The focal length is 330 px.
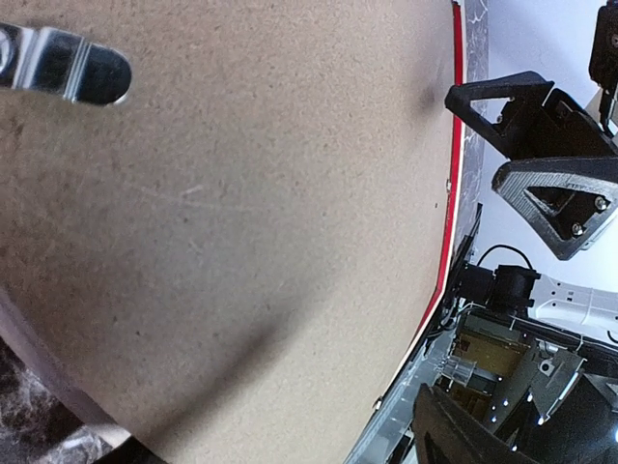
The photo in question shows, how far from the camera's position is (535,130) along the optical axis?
7.43 inches

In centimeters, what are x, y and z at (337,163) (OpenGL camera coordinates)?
(1.4, 2.6, -12.3)

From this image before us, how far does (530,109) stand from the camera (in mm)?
181

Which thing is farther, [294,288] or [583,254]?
[583,254]

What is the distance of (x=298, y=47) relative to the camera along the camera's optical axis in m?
0.088

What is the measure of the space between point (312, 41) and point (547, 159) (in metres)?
0.122

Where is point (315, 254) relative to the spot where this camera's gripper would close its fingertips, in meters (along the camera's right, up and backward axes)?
(0.003, 0.046, -0.034)

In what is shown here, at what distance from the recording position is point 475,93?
0.571 ft

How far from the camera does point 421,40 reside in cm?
16.7

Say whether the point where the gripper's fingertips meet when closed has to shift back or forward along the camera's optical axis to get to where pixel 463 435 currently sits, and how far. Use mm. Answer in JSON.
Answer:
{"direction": "back", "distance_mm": 31}

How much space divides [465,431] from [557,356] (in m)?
0.979

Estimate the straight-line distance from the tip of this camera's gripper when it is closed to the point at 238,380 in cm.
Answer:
2.7

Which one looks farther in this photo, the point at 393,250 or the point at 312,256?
the point at 393,250

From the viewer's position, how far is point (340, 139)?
0.120 meters

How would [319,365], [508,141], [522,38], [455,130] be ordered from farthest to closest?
[522,38]
[455,130]
[508,141]
[319,365]

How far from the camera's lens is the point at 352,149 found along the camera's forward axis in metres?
0.129

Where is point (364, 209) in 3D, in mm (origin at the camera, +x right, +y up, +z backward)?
(30, 11, -153)

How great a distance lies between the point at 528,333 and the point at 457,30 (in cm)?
76.2

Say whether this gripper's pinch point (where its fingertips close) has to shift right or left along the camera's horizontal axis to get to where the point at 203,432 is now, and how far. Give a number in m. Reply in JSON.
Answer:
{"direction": "left", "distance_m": 0.034}

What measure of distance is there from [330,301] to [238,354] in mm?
59

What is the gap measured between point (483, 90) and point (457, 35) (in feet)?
0.293

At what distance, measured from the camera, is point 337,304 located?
0.511ft

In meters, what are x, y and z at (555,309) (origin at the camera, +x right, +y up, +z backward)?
(0.391, -0.117, -0.395)

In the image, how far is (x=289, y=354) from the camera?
0.130 metres

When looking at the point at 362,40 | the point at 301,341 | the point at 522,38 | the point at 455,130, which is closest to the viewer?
the point at 362,40

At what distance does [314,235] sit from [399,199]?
92mm
